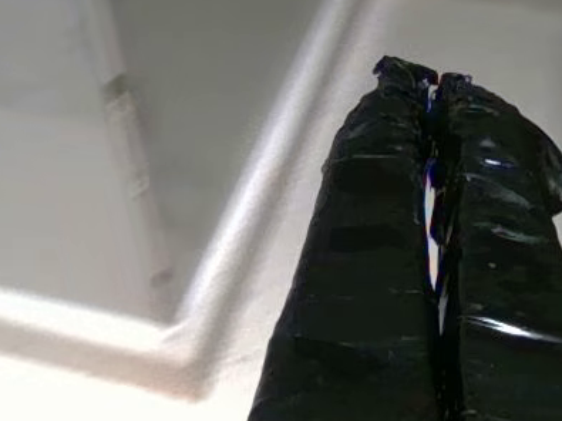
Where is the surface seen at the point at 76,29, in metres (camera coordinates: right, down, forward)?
(-0.069, -0.062, 0.320)

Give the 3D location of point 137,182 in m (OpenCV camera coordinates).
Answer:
(-0.055, -0.011, 0.370)

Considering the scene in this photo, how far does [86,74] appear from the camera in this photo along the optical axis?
334 millimetres

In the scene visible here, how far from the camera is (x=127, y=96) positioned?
340 mm

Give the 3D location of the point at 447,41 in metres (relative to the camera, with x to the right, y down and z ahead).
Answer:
(0.122, -0.123, 0.673)

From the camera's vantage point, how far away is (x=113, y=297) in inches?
17.12

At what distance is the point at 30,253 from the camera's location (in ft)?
1.42

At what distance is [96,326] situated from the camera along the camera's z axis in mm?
453

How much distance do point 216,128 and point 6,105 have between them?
0.12 meters

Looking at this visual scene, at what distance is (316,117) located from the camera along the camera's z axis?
0.61m

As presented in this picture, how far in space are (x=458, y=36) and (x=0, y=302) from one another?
37.8cm

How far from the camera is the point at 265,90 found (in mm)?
523

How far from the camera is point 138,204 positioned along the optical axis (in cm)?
37.9

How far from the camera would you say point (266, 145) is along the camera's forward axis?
556 millimetres
